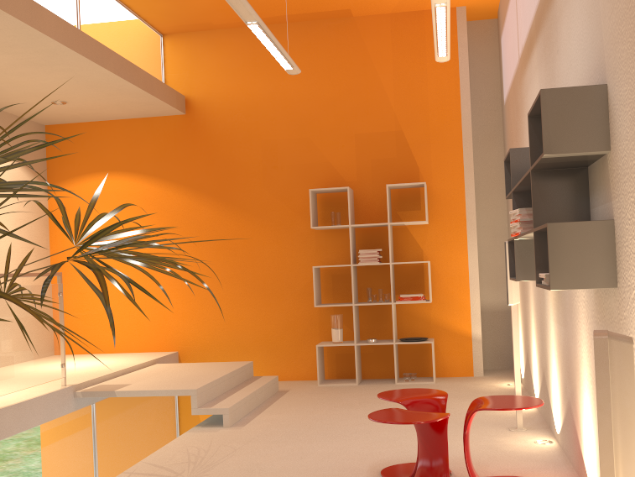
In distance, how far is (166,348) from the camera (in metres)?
8.22

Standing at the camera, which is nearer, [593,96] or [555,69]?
[593,96]

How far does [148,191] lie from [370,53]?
2.85m

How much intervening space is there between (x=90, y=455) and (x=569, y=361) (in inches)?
160

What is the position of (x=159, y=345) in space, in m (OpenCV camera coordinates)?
(-1.74, 1.18, 8.24)

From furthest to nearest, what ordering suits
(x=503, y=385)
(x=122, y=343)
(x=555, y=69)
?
(x=122, y=343) → (x=503, y=385) → (x=555, y=69)

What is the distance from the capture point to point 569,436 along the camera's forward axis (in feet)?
13.9

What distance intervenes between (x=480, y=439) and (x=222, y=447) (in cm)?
174

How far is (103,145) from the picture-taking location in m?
8.43

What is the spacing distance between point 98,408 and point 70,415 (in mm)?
482

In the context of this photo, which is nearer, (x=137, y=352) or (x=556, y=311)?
(x=556, y=311)

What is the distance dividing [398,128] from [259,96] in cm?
155

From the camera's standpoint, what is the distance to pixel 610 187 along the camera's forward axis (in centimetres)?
289

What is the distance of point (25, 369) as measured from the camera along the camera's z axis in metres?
5.36

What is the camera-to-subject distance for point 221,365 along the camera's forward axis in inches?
281

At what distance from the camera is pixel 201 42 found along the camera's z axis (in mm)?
8265

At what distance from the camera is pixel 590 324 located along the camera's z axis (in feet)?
11.2

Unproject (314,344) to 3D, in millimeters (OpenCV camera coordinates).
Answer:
(-35, 1135, 7935)

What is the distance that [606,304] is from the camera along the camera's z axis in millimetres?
3056

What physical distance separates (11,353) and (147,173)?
3.49 m

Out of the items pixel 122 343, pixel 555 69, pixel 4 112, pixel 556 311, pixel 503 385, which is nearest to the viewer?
pixel 555 69

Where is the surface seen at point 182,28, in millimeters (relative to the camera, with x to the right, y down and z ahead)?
(-1462, -2268, 8175)

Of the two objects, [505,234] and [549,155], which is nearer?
[549,155]
